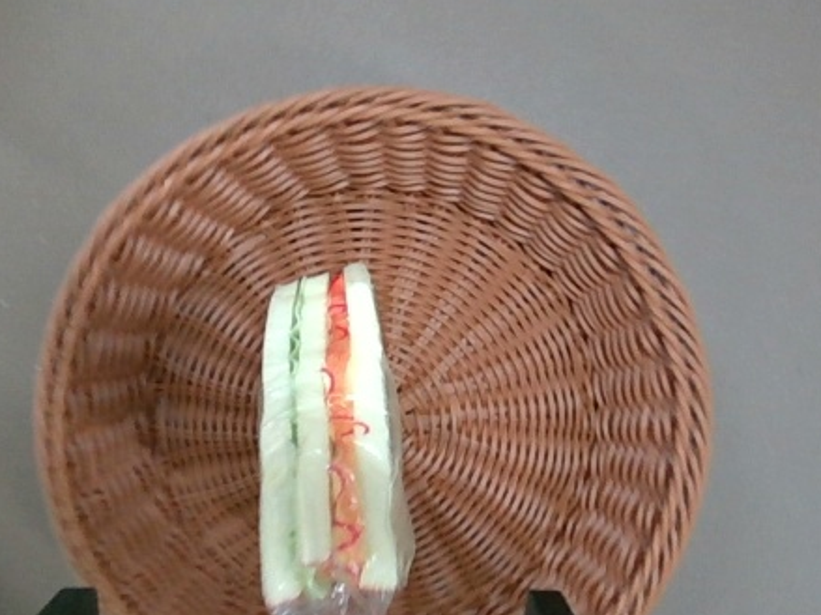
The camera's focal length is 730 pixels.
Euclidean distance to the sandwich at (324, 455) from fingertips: 10.7 centimeters.
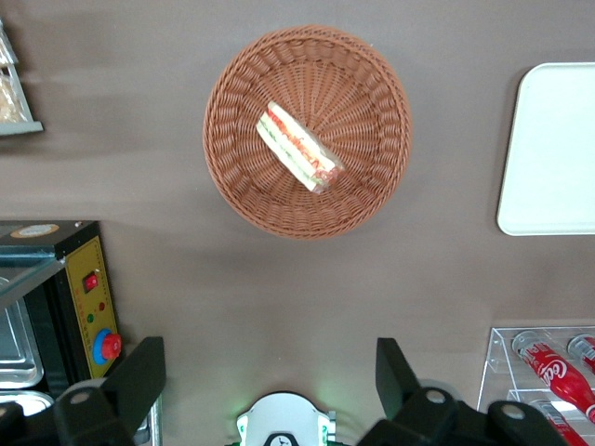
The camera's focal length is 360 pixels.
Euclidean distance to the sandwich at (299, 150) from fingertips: 34.5 centimeters.
